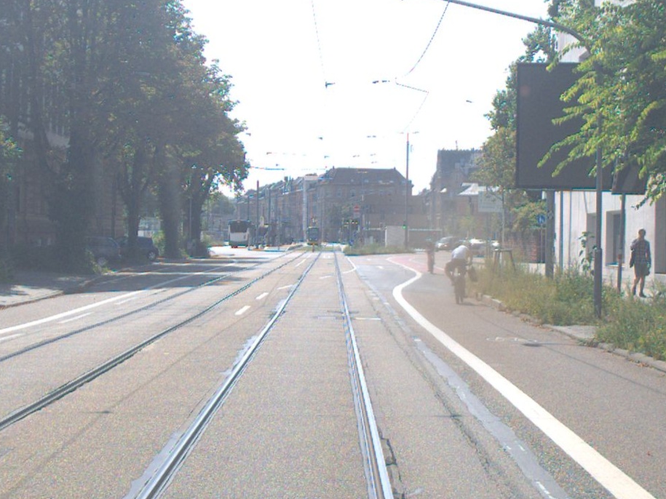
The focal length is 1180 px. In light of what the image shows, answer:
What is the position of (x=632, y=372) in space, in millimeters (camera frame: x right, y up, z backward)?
(3629, -1416, -14279)

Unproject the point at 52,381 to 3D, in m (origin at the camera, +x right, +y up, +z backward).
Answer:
(-3.04, -1.36, -12.71)

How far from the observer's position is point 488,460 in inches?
325

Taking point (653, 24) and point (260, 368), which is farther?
point (653, 24)

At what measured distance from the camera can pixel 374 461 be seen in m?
8.37

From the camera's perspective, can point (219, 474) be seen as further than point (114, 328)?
No

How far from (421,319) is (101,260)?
3551cm

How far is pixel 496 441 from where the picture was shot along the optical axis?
9.22 metres

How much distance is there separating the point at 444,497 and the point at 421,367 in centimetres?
739

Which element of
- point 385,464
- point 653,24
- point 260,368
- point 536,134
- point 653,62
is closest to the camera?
point 385,464

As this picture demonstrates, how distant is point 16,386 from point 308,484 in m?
5.68

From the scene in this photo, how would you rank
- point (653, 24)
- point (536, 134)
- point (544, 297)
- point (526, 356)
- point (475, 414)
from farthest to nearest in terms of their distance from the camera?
point (536, 134), point (544, 297), point (653, 24), point (526, 356), point (475, 414)

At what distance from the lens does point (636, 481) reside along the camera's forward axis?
7697 millimetres

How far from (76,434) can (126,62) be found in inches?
1541

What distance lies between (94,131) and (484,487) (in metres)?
48.0

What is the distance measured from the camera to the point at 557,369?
47.5ft

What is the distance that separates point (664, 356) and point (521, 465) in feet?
28.2

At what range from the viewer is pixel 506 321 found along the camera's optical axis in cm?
2388

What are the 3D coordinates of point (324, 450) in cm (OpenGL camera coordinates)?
(-7, -141, -868)

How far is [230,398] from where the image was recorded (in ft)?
37.7

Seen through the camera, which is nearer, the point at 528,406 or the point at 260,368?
the point at 528,406

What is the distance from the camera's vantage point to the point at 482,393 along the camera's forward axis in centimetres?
1193

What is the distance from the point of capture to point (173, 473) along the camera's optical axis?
790 centimetres
